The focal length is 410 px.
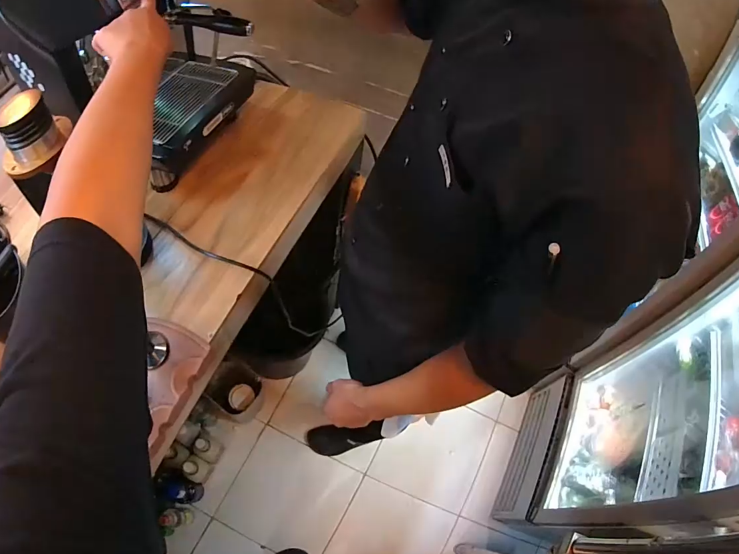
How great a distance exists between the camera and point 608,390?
1.163m

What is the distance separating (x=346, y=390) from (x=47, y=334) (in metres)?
0.540

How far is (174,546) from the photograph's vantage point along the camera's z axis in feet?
3.418

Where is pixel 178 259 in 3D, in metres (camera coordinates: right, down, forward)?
(-0.322, -0.035, 0.647)

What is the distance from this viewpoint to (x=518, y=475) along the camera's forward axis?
129.1 centimetres

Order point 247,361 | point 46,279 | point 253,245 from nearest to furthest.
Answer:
point 46,279 → point 253,245 → point 247,361

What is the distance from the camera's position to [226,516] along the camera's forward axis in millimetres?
1159

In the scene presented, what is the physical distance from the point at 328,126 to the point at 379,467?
112.1 cm

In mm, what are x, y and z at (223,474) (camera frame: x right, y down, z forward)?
(-480, 674, 1221)

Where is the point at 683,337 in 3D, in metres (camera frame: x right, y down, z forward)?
(0.858, 0.132, 0.854)

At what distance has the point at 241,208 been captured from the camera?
0.722 meters

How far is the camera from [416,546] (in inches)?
47.93

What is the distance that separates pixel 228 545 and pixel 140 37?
1.417m

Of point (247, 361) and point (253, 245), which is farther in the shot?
point (247, 361)

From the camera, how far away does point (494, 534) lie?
1278 mm

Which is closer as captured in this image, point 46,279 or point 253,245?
point 46,279

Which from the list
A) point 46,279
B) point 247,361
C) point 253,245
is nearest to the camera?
point 46,279

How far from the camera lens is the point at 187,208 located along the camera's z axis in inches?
27.80

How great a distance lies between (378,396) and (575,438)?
949 millimetres

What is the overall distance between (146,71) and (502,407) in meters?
1.626

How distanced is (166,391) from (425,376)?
0.369 metres

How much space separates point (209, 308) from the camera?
61.1 cm

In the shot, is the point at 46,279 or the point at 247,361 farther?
the point at 247,361
